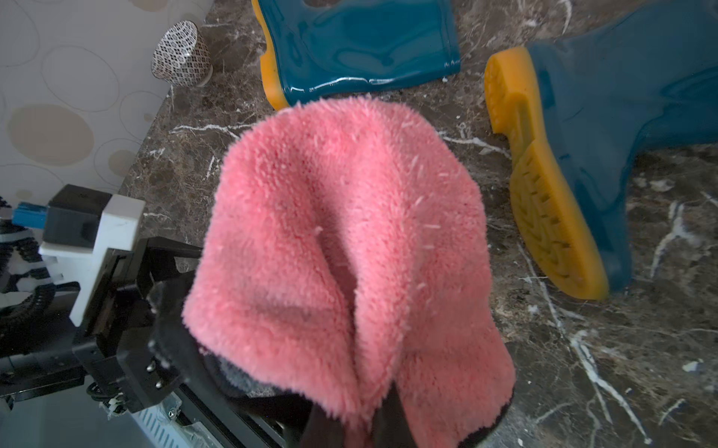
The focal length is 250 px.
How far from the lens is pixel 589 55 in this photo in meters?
0.24

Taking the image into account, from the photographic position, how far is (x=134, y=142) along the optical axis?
1.880 ft

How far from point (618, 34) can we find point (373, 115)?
1.095 feet

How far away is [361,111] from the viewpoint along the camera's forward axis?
76 mm

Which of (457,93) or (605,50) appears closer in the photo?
(605,50)

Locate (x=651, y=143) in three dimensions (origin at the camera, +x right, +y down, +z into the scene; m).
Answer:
(0.252, -0.063, 0.215)

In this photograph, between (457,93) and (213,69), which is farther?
(213,69)

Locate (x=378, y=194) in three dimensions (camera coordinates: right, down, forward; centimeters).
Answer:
(0.6, -0.8, 7.2)

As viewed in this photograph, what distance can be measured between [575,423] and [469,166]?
25.0 centimetres

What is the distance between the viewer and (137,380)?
18.0cm

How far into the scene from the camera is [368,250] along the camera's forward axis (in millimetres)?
71

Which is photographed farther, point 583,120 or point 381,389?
point 583,120

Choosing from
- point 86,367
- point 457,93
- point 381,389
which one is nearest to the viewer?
point 381,389

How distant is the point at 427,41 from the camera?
32.8 cm

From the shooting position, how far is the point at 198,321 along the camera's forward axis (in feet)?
0.22

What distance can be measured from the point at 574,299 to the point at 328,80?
0.38 m

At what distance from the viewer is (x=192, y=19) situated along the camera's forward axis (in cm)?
59.5

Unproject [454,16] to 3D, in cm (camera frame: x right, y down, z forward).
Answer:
(13.8, -27.1, 35.4)

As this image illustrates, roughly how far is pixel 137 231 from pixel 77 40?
1.776 feet

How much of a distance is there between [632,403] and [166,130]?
2.512ft

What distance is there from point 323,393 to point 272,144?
0.209 ft

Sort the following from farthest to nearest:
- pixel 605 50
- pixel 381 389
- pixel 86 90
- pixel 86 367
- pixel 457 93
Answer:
1. pixel 86 90
2. pixel 457 93
3. pixel 605 50
4. pixel 86 367
5. pixel 381 389

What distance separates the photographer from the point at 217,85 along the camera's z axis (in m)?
0.49
